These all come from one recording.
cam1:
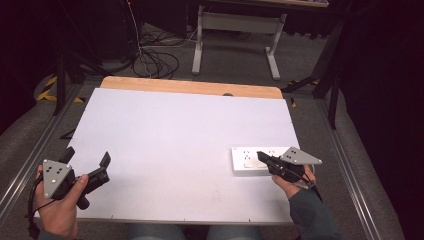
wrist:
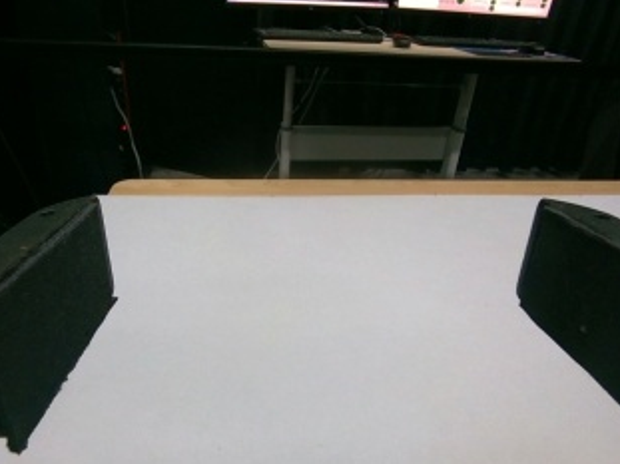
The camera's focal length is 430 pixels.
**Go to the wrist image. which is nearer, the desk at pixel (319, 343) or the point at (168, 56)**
The desk at pixel (319, 343).

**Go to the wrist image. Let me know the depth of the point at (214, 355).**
Approximately 28.0 cm.

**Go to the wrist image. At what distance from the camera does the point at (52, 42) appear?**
Approximately 90.4 cm.

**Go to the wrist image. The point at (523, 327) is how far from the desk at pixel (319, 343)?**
Approximately 15.7 cm.

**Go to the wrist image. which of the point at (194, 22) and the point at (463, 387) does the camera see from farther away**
The point at (194, 22).

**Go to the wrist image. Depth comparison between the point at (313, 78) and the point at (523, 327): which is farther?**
The point at (313, 78).

